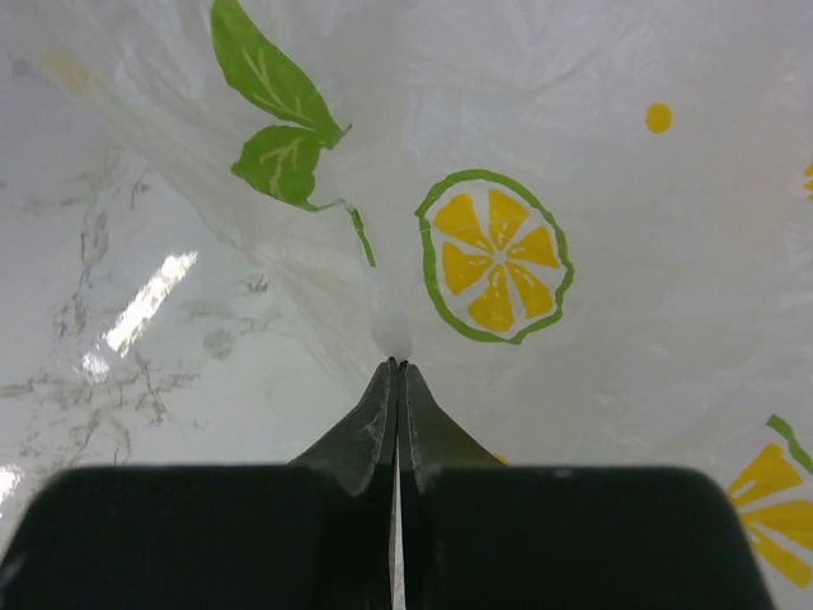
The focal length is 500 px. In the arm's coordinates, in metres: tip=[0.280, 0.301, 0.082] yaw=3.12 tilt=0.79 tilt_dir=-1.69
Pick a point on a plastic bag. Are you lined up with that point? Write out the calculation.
Plastic bag: pixel (543, 200)
Going straight down, the gripper lands at: (383, 340)
Error right in the image ≈ 0.070 m
Error up in the image ≈ 0.062 m
Image right, in the arm's axes = (cos(yaw), sin(yaw)) = (cos(3.12), sin(3.12)) = (-1.000, 0.022)
Image up, in the arm's axes = (-sin(yaw), cos(yaw)) = (-0.022, -1.000)
Move = error right · image right + error up · image up = 0.070 · (-1.000, 0.022) + 0.062 · (-0.022, -1.000) = (-0.071, -0.060) m
Target = tip + move = (0.280, 0.301) + (-0.071, -0.060) = (0.209, 0.241) m
Length of the move = √((-0.071)² + (-0.060)²) = 0.093 m
Lined up (within 0.02 m)? 0.093 ≥ 0.02, so no
